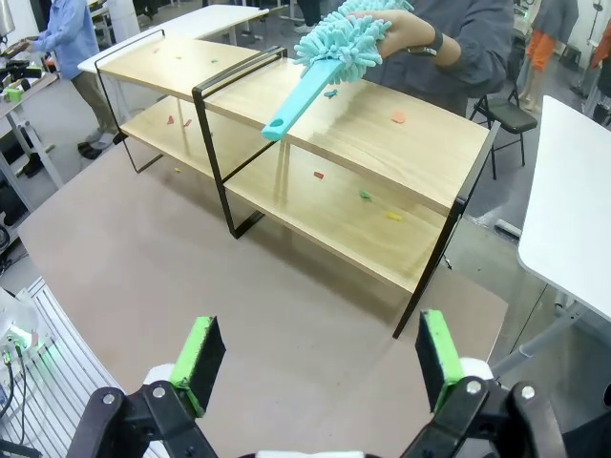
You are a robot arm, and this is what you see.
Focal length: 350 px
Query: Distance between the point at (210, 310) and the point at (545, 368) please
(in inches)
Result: 60in
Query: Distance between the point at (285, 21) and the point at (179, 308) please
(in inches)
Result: 159in
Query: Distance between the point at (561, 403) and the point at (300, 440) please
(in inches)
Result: 56in
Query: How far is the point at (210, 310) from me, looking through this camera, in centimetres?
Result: 64cm
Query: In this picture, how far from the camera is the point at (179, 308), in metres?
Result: 0.64m
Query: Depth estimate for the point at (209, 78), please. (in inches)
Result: 19in
